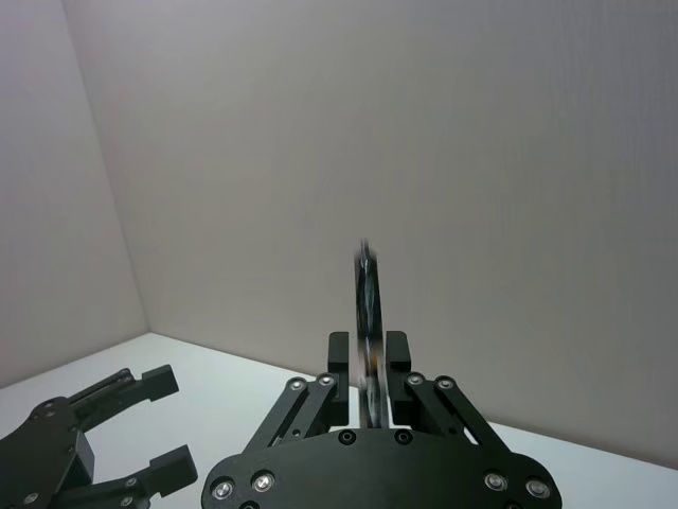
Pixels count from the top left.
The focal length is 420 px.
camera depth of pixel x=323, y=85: 41.9 centimetres
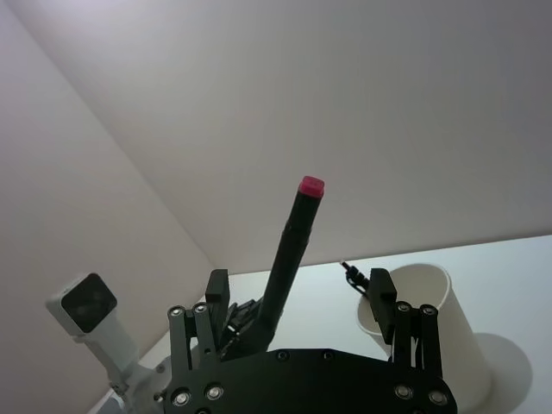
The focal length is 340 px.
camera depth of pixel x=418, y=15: 36.2 centimetres
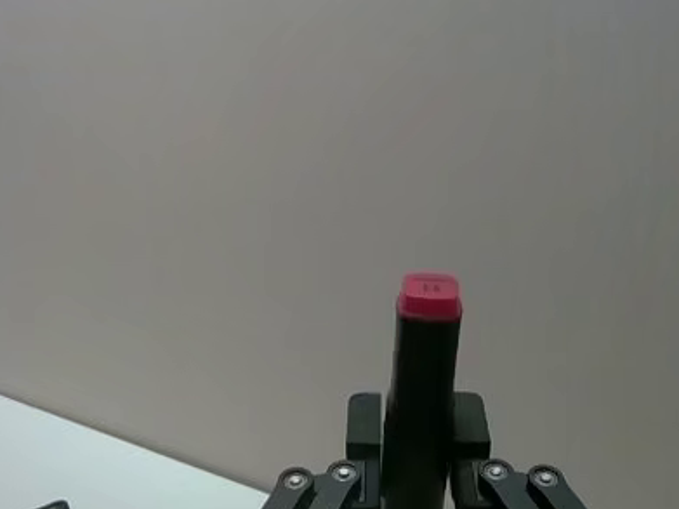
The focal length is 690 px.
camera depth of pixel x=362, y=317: 45.2 centimetres
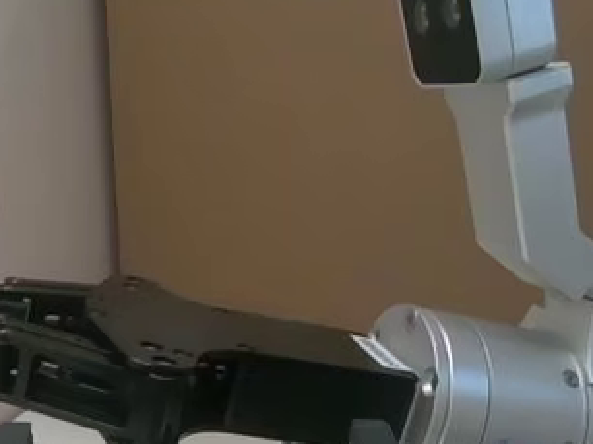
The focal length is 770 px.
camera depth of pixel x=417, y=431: 23.3 centimetres
